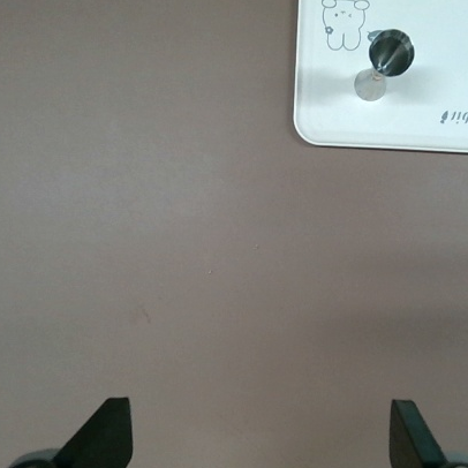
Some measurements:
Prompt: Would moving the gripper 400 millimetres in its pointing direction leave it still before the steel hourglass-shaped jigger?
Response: No.

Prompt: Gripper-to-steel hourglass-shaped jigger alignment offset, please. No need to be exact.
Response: Shift 114 millimetres right and 246 millimetres up.

